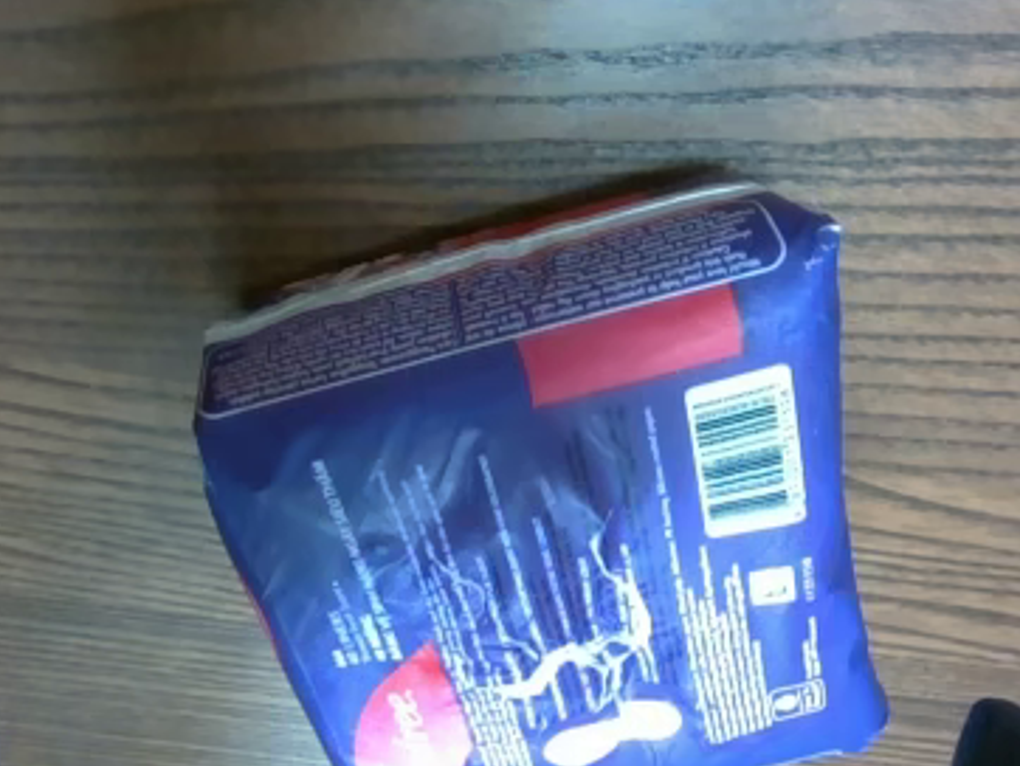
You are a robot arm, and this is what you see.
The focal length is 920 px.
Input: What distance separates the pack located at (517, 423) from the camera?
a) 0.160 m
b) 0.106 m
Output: a
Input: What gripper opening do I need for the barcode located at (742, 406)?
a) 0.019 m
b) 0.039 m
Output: a
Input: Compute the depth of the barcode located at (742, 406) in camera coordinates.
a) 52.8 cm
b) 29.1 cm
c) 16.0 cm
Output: c
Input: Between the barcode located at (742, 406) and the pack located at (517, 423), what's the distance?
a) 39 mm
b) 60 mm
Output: a
